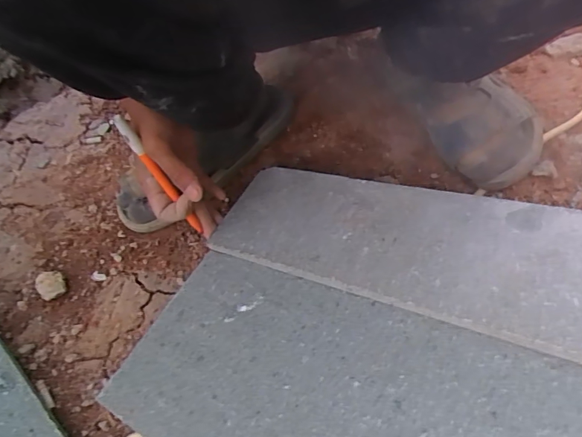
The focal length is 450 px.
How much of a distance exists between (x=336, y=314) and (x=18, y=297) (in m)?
0.35

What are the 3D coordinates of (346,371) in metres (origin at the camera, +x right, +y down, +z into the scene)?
(0.042, 0.114, 0.337)

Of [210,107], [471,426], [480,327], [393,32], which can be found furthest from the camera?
[393,32]

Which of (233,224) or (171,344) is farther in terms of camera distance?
(233,224)

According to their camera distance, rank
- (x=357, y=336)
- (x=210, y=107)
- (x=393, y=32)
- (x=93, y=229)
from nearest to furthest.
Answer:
(x=357, y=336) < (x=210, y=107) < (x=393, y=32) < (x=93, y=229)

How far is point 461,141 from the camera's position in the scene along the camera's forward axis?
0.50m

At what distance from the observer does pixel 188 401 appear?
370 mm

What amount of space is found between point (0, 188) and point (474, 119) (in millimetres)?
575

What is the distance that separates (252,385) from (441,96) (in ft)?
1.22

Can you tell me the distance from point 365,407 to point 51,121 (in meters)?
0.57

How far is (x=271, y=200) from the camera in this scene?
491mm

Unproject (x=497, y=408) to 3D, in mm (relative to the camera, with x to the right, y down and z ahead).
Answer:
(130, 120, 284)

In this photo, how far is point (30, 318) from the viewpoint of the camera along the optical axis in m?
0.47

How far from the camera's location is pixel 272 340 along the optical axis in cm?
38.1

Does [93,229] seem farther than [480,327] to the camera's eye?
Yes

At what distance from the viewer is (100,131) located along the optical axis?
63.2 centimetres

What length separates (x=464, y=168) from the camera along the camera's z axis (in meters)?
0.50

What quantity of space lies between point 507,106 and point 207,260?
374mm

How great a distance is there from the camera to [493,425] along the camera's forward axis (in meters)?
0.28

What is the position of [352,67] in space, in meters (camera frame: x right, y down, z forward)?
(0.089, -0.217, 0.650)

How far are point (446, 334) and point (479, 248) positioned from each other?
0.07 metres

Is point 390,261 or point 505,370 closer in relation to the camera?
point 505,370

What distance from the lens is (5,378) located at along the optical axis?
406mm
